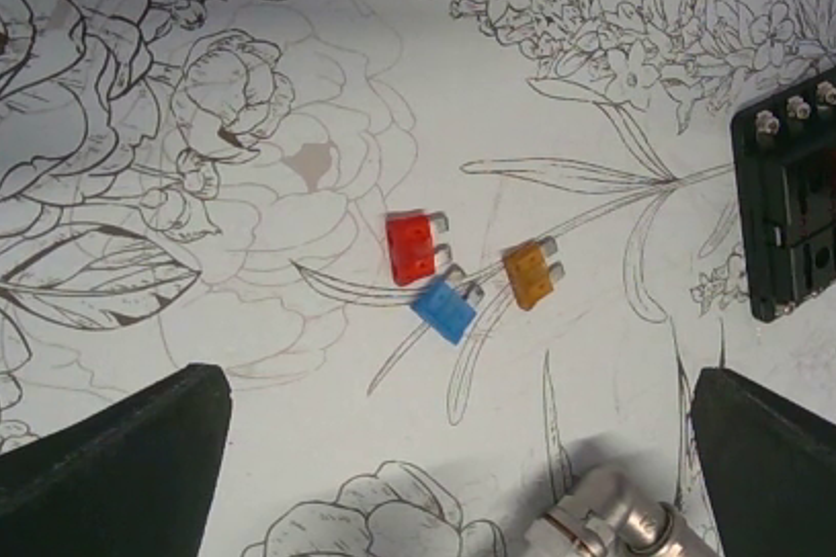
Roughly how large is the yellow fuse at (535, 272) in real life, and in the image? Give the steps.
True size ≈ 1.8 cm
Edges: (527, 245), (544, 297)
Size in pixels = √((544 - 527)² + (297 - 245)²) = 55 px
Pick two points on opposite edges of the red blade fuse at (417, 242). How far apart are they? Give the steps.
True size ≈ 1.9 cm
Edges: (415, 213), (421, 276)
Size in pixels = √((421 - 415)² + (276 - 213)²) = 63 px
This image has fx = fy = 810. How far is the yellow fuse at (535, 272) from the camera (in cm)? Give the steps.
Distance = focal length × true size / size in pixels = 810 × 1.8 / 55 = 26.5 cm
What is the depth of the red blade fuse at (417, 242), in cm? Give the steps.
Distance = focal length × true size / size in pixels = 810 × 1.9 / 63 = 24.4 cm
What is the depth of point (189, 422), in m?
0.130
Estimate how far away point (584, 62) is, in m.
0.244
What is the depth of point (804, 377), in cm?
34.2
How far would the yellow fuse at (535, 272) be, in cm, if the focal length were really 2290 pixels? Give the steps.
Distance = focal length × true size / size in pixels = 2290 × 1.8 / 55 = 74.9 cm
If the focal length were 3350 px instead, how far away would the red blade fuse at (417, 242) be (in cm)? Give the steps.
Distance = focal length × true size / size in pixels = 3350 × 1.9 / 63 = 101.0 cm
